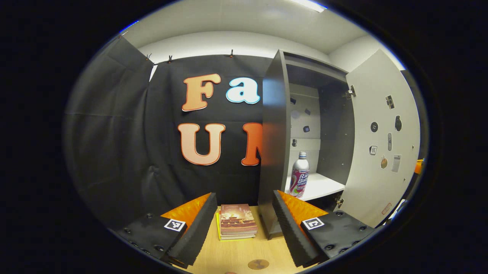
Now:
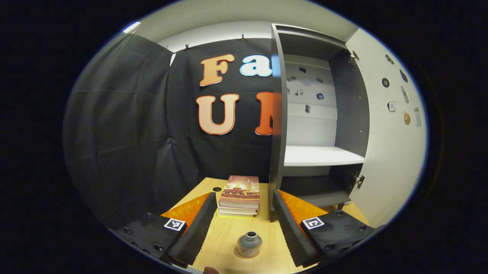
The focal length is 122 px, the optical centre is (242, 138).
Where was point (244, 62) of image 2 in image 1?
[231, 85]
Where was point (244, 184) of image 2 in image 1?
[237, 213]
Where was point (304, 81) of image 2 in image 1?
[293, 114]
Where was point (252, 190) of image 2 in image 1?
[247, 218]
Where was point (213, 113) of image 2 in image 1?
[197, 143]
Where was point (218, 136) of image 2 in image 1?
[203, 167]
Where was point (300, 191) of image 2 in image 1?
hidden
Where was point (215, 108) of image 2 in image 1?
[199, 138]
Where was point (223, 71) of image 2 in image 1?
[208, 95]
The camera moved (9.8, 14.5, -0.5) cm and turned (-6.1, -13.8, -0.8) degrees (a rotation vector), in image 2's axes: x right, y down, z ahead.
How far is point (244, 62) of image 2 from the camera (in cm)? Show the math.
Match in image 1: (231, 85)
Lens distortion: too large to triangulate
Depth ≈ 76.3 cm
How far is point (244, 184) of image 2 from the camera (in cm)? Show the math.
Match in image 1: (237, 213)
Lens distortion: too large to triangulate
Depth ≈ 56.8 cm
